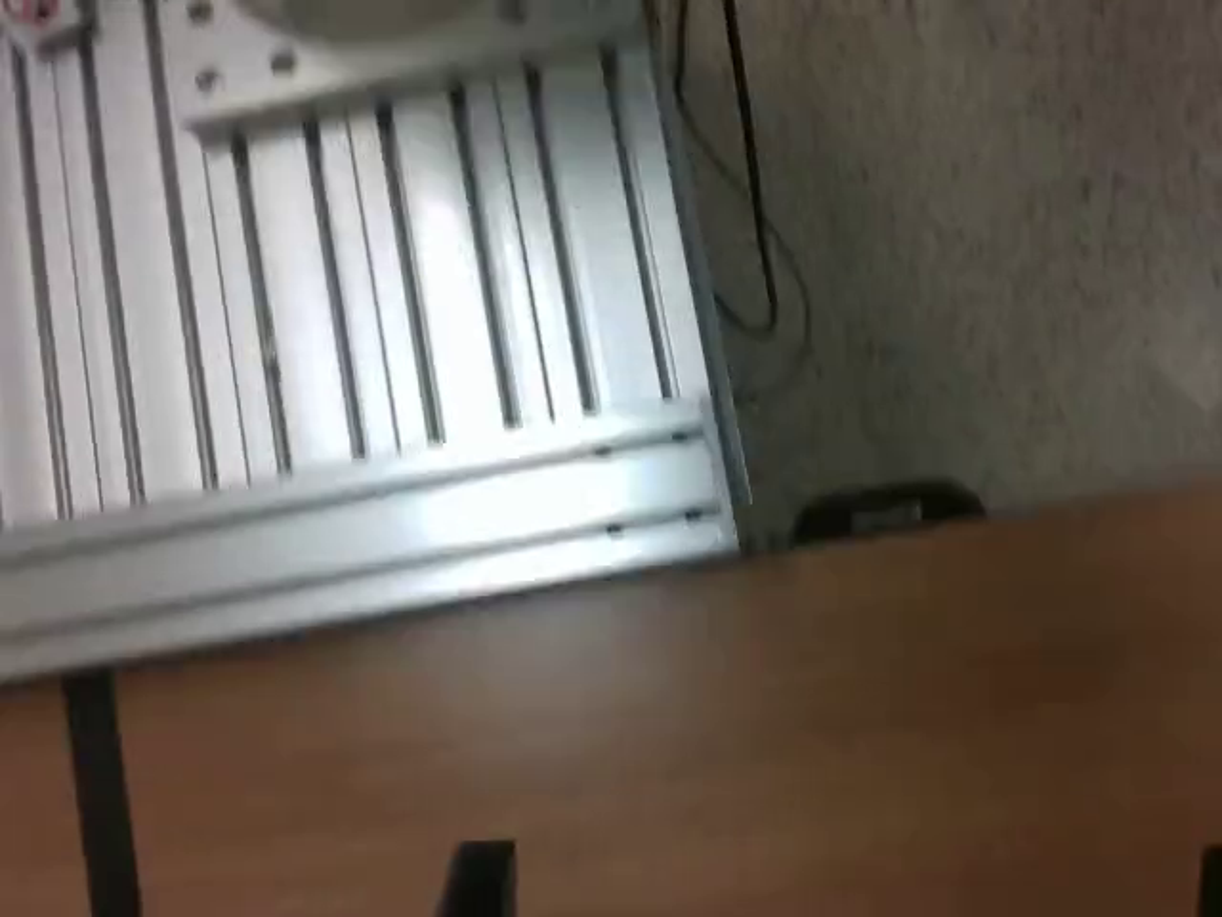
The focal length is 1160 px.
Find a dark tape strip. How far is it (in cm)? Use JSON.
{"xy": [104, 812], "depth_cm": 50.6}
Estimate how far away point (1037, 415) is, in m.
1.166
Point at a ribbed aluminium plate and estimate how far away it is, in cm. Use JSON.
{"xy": [426, 276], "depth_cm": 45.3}
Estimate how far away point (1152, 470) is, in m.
1.145
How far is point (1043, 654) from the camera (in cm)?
45.6
